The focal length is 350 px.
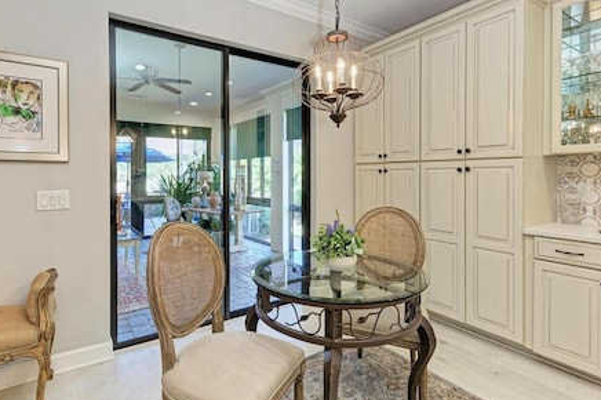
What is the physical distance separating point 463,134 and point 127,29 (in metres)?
2.67

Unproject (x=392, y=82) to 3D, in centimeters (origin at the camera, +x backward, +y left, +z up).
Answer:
(-333, -86, 113)

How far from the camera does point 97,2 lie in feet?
7.18

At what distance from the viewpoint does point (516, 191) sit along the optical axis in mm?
2563

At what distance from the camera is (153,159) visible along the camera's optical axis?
270cm

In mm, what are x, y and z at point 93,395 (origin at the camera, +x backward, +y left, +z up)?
(-2049, 1191, -1105)

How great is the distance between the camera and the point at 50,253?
84.8 inches

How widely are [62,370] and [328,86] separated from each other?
2.39 metres

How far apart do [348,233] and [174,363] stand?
101 centimetres

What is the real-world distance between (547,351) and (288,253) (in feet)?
5.88

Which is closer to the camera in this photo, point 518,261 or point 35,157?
point 35,157

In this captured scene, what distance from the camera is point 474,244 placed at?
2829mm

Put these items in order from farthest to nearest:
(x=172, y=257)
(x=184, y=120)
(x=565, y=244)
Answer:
(x=184, y=120) > (x=565, y=244) > (x=172, y=257)

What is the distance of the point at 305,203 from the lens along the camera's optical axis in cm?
361

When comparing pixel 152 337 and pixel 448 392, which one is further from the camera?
pixel 152 337

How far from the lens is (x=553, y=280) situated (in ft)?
8.05

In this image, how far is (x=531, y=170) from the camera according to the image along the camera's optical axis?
2.57m

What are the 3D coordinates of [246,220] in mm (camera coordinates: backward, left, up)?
(-3363, 527, -178)

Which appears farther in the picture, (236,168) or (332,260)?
(236,168)

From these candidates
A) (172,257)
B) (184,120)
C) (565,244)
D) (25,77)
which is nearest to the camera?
(172,257)

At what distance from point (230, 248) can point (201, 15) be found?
198 cm

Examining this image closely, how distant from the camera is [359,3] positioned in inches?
123

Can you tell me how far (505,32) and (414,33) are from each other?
78 centimetres
